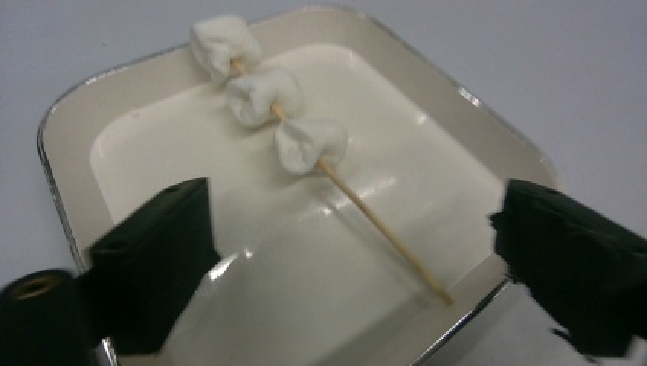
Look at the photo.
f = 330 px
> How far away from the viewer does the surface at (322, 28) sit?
approximately 172 millimeters
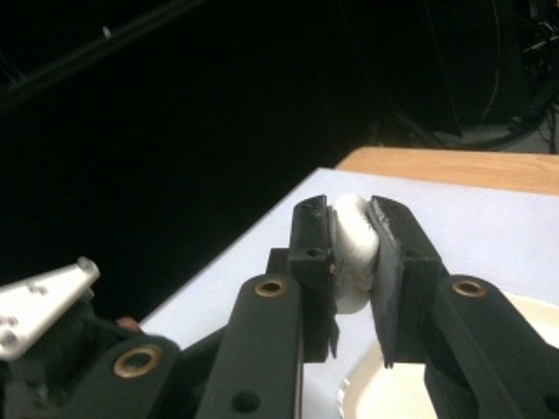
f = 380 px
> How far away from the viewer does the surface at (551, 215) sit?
approximately 336 millimeters
